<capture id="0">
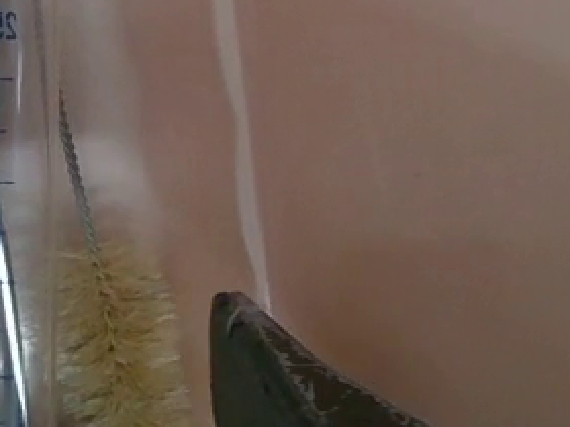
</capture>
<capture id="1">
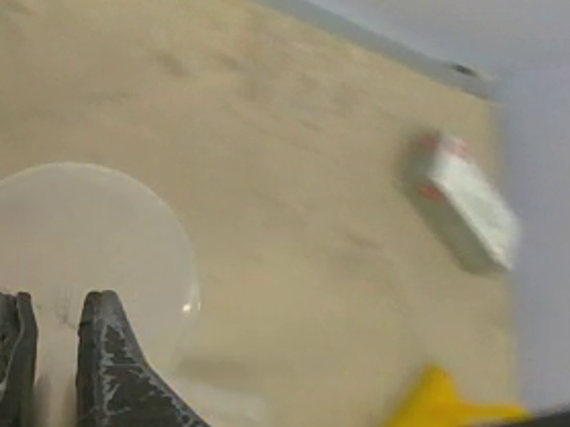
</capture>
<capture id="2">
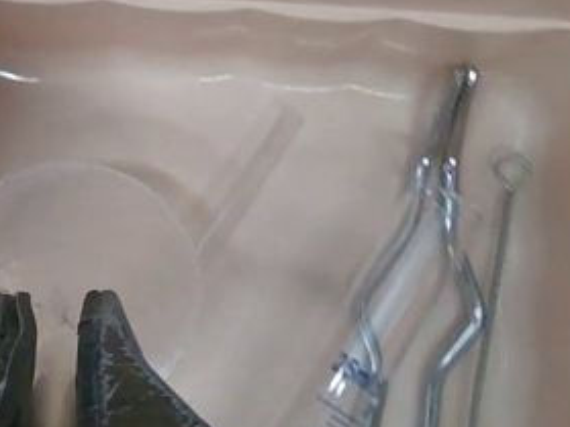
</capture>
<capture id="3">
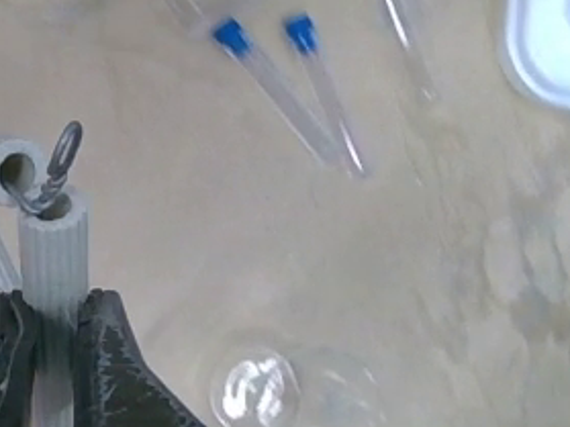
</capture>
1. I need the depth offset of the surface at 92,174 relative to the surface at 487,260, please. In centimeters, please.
-8.1
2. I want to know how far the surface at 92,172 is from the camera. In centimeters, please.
39.5
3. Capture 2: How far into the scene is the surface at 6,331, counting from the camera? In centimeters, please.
11.6
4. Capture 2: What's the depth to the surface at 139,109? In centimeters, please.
23.7
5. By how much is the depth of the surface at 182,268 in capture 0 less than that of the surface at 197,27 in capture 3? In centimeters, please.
22.4
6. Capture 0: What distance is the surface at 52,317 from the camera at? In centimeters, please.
17.9
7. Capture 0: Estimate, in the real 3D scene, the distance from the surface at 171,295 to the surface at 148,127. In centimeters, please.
4.0
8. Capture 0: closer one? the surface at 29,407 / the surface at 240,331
surface at 240,331
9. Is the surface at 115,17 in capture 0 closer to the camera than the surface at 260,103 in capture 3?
yes
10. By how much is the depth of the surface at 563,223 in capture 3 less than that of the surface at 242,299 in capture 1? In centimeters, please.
7.6
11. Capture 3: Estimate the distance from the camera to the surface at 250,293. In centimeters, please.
42.4
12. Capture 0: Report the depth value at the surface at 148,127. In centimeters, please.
17.9
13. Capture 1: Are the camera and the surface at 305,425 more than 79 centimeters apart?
no
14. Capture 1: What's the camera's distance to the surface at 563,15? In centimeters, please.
76.4
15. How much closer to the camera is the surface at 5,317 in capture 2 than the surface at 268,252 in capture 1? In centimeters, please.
47.5
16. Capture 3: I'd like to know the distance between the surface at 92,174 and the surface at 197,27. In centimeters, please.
8.8
